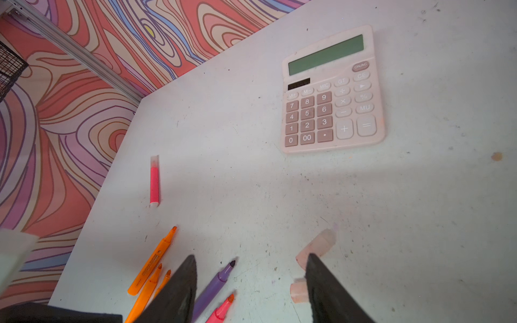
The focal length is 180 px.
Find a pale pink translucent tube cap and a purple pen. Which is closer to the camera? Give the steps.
Pale pink translucent tube cap: pixel (324, 241), depth ~ 18.9 cm
Purple pen: pixel (218, 281), depth ~ 21.9 cm
Comparison: 18.9 < 21.9
Closer: pale pink translucent tube cap
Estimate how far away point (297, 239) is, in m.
0.20
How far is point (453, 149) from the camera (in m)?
0.17
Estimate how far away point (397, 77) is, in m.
0.22
